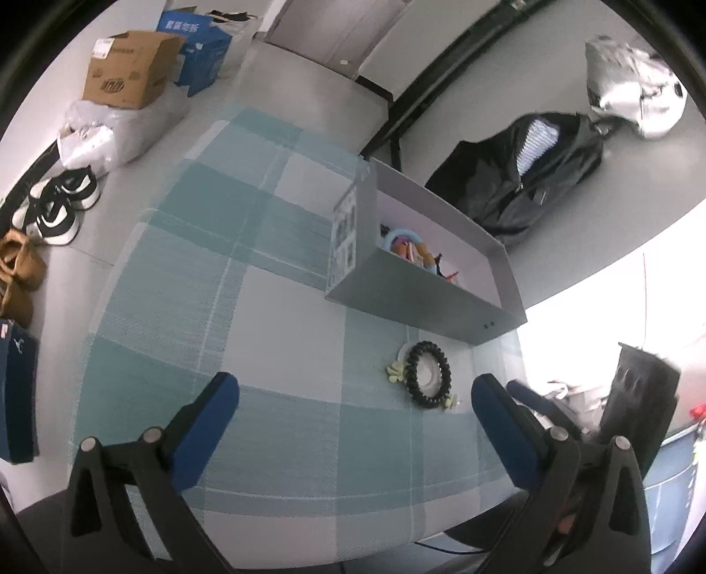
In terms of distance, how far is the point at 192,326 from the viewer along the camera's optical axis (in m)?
0.13

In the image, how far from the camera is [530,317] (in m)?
0.46

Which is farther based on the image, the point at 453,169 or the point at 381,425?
the point at 453,169

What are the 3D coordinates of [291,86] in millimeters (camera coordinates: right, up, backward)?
(-353, 1202, -1143)

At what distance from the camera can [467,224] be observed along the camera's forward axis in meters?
0.24

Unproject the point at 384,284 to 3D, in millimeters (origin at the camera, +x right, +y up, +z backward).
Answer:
(19, 10, -167)

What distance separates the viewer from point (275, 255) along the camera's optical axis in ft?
0.58

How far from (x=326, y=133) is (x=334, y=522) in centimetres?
131.4

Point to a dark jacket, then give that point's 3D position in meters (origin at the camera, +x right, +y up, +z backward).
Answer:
(530,177), at (0.323, 0.225, -0.384)

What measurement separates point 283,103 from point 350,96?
0.72m

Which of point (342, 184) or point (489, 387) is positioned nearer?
point (489, 387)

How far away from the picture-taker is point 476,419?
8.50 inches

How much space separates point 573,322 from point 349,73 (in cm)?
230.3

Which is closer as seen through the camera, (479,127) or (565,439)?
(565,439)

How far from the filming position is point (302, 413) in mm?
141

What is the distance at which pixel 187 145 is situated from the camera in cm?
63.7

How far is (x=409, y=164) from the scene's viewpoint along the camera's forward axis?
1.13 meters

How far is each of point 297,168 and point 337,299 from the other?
13.6cm
